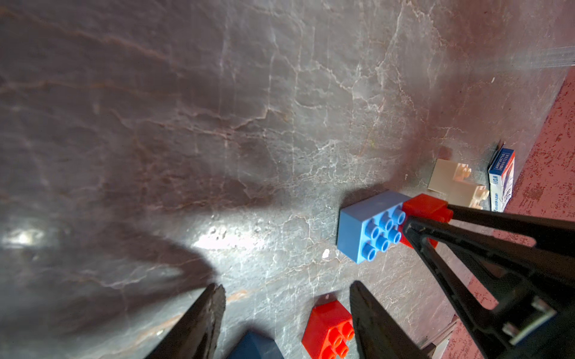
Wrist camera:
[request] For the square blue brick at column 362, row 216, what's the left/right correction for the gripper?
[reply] Right 5.2 centimeters.
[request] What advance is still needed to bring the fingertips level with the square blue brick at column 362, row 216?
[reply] 4.9 centimeters.
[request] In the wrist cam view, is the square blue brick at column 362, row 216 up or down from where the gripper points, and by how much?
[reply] Up 0.5 centimeters.
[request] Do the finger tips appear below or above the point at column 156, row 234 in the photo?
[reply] Below.
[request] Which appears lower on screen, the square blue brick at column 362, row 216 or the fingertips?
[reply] The fingertips.
